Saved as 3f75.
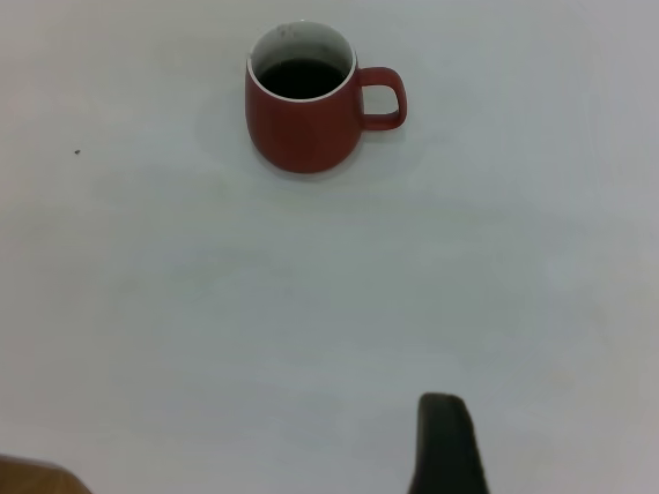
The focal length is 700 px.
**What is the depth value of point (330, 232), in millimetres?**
557 mm.

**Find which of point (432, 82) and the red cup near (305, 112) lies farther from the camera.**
Point (432, 82).

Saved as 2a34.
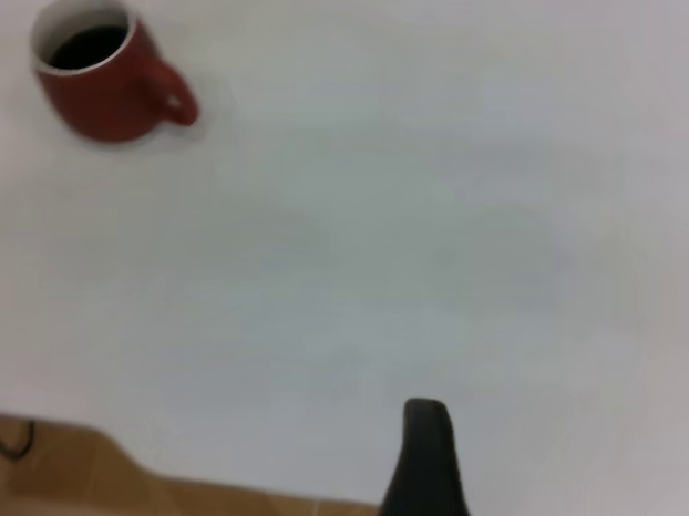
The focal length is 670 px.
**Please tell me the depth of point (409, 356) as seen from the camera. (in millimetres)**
488 mm.

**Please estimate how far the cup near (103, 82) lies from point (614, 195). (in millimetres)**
399 mm.

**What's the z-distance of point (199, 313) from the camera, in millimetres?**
502 mm.

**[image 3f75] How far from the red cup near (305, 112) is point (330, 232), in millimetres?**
102 mm.

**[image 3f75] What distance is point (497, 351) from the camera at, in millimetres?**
512 mm.

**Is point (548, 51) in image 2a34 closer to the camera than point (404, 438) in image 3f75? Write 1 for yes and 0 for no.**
0

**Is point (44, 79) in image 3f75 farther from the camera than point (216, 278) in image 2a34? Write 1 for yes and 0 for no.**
1

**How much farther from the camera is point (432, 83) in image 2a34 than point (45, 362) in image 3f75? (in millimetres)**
84 mm.

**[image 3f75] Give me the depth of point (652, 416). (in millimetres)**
492 mm.

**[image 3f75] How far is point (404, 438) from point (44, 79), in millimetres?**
437 mm.

